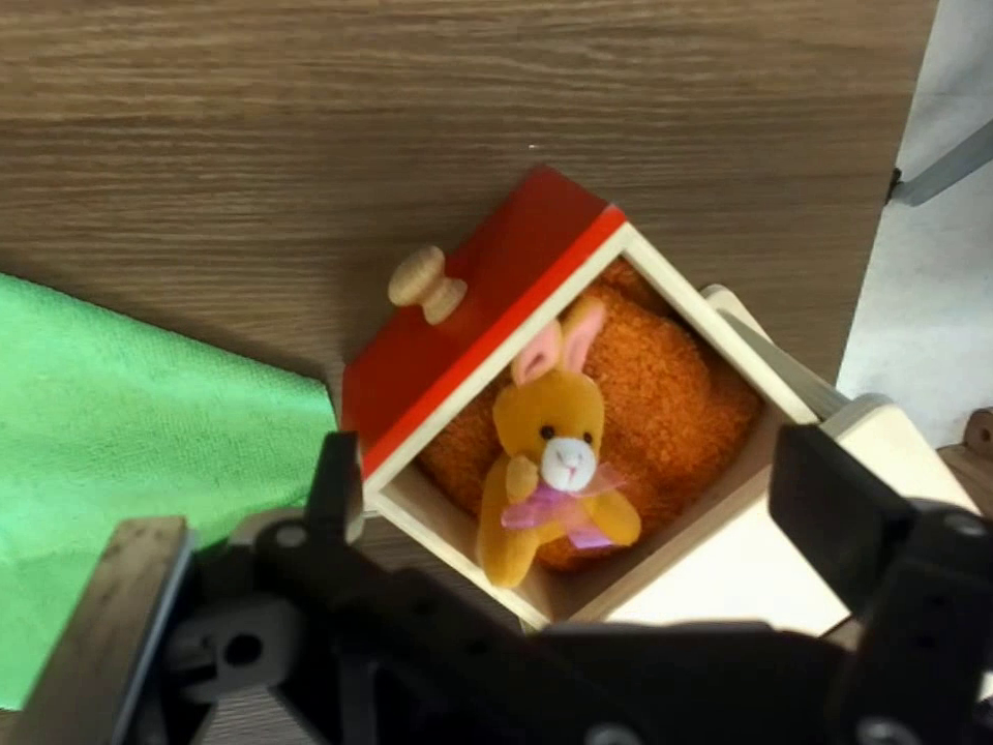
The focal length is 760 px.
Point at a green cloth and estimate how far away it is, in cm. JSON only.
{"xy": [3, 417], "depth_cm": 30.6}
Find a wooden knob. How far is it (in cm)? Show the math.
Pixel: (422, 288)
Opposite edges: (402, 262), (451, 311)
Size in pixels = √((451 − 402)² + (311 − 262)²) = 69 px
True size ≈ 2.4 cm
Depth = focal length × true size ÷ size in pixels = 760 × 2.4 ÷ 69 = 26.4 cm
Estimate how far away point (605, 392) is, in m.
0.267
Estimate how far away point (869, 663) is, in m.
0.078
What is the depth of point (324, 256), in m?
0.309
